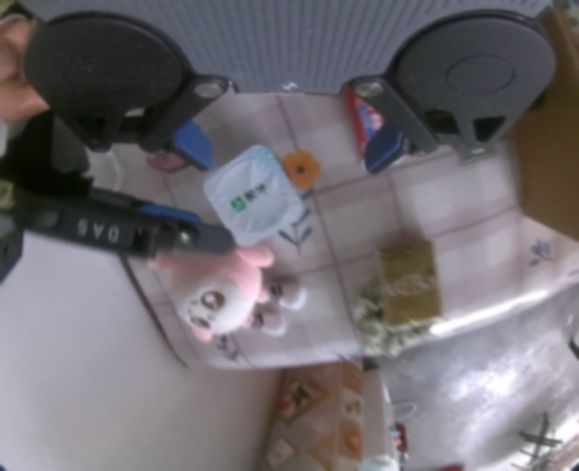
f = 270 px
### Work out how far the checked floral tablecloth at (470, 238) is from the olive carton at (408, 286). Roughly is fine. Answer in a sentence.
The olive carton at (408, 286) lies at a distance from the checked floral tablecloth at (470, 238) of about 4 inches.

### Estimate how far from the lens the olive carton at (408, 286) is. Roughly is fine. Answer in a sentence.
The estimated depth of the olive carton at (408, 286) from the camera is 8 inches.

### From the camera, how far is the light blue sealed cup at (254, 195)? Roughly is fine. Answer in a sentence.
The distance between the lens and the light blue sealed cup at (254, 195) is 8 inches.

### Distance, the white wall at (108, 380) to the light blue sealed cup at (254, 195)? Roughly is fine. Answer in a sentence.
The estimated distance from the light blue sealed cup at (254, 195) to the white wall at (108, 380) is 11 inches.

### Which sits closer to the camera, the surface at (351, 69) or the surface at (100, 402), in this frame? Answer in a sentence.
Looking at the surface at (351, 69) and the surface at (100, 402), what sits nearer the lens is the surface at (351, 69).

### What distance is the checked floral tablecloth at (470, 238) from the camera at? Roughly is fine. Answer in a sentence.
From the lens, the checked floral tablecloth at (470, 238) is about 9 inches away.

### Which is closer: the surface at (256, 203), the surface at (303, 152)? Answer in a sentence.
Measured from the camera, the closer of the surface at (256, 203) and the surface at (303, 152) is the surface at (256, 203).

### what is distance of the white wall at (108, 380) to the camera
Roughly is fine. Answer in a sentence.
From the lens, the white wall at (108, 380) is about 9 inches away.

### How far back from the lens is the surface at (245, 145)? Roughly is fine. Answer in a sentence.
The surface at (245, 145) appears at a camera distance of 10 inches.

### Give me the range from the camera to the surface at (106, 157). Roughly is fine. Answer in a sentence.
The camera's distance to the surface at (106, 157) comes out to 10 inches.

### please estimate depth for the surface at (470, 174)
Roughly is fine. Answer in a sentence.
The depth of the surface at (470, 174) is 8 inches.

